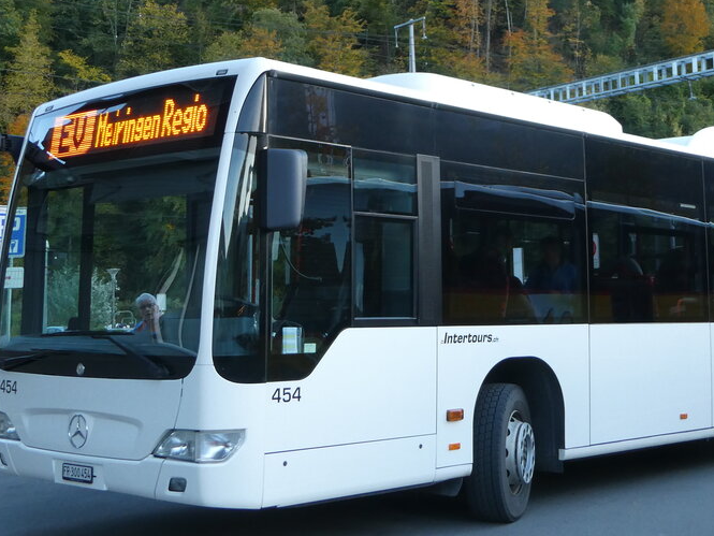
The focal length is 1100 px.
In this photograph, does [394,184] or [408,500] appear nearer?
[394,184]

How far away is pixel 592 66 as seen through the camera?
71089 millimetres

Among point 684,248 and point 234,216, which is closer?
point 234,216

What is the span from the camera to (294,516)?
9078 mm

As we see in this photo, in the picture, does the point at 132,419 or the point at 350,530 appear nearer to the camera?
the point at 132,419

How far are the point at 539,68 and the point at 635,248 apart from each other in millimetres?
53985

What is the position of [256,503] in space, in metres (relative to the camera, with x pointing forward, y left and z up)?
(6.58, 0.58, -1.37)

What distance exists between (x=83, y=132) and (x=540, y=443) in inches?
167

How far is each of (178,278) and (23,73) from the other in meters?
59.1

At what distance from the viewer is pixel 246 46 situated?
66758 millimetres

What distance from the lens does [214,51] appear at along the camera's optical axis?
220 ft

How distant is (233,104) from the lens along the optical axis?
677 centimetres

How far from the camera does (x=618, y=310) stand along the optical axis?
31.3 feet

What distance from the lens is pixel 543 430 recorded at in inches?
346

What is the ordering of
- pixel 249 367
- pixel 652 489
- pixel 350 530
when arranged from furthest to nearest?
pixel 652 489
pixel 350 530
pixel 249 367

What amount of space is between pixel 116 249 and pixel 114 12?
6758 centimetres

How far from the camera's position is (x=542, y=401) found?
28.8 feet

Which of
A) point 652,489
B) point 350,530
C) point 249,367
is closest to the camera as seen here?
point 249,367

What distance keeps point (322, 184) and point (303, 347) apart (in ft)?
3.50

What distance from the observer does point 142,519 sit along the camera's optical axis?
29.2 feet

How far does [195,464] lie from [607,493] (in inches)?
184

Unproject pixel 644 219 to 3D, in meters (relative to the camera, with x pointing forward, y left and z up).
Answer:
(9.99, -2.66, 0.44)

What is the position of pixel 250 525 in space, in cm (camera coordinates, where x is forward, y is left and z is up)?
(864, 81, -197)
